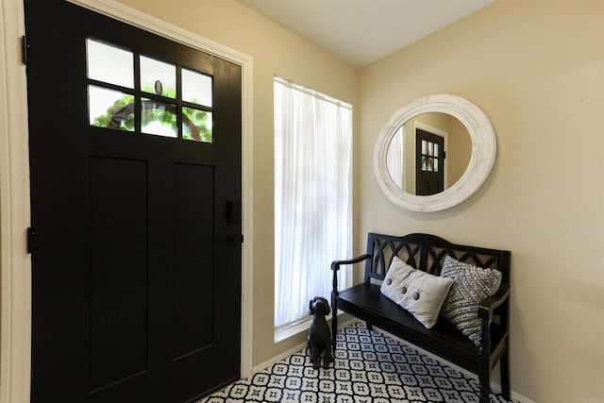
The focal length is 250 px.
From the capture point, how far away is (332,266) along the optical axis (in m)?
1.99

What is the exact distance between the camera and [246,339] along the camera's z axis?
172cm

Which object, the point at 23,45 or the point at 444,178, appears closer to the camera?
the point at 23,45

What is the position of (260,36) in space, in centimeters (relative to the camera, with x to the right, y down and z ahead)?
(-29, -116, 175)

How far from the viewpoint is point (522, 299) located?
155cm

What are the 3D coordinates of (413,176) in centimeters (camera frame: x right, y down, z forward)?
(92, -21, 206)

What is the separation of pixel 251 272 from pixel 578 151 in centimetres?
205

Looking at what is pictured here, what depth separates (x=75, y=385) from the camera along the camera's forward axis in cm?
117

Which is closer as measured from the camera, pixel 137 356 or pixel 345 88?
pixel 137 356

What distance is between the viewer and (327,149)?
2285 mm

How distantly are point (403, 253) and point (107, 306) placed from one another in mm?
2023

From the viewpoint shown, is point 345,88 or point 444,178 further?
point 345,88

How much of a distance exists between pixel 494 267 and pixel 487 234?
8.5 inches

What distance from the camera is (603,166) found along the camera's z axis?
129 cm

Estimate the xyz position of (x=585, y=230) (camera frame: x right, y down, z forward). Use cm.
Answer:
(153, 16, 135)

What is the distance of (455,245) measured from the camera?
5.89 ft

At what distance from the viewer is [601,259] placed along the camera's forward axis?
1.30m

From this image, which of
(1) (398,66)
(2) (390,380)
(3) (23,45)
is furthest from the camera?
(1) (398,66)

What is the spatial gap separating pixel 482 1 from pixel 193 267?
98.4 inches

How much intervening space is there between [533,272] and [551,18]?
1483 mm

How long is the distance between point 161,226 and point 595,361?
2432 mm

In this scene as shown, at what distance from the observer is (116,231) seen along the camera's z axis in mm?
1255

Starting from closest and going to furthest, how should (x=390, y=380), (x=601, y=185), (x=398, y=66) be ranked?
(x=601, y=185)
(x=390, y=380)
(x=398, y=66)
